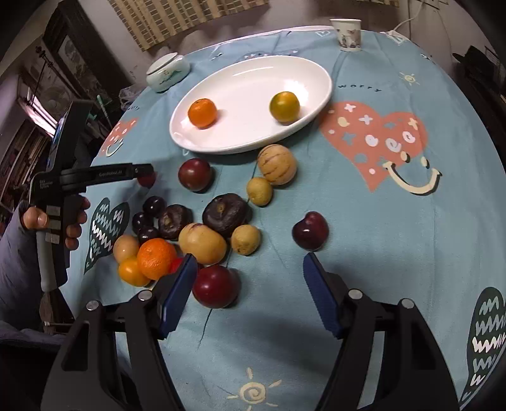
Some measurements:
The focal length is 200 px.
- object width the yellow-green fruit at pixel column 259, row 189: 25 millimetres
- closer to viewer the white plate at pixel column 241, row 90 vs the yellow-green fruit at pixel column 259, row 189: The yellow-green fruit
